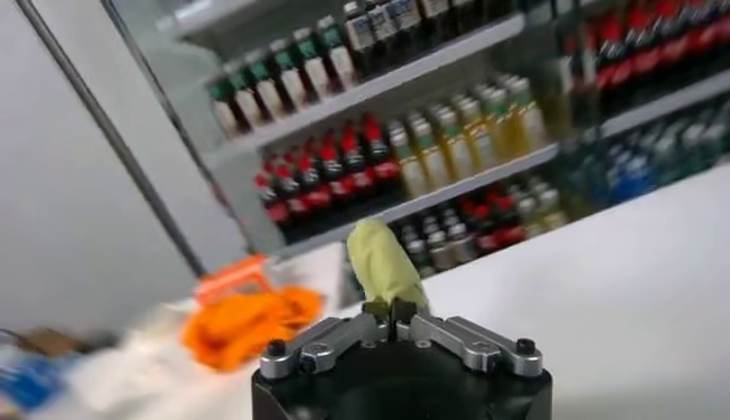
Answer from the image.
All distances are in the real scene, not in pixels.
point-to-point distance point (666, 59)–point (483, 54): 500 mm.
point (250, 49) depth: 1285 mm.
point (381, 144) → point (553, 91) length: 470 mm.
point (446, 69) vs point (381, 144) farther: Point (446, 69).
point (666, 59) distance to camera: 1002 mm.
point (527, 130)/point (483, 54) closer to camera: Point (527, 130).
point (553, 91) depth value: 969 mm.
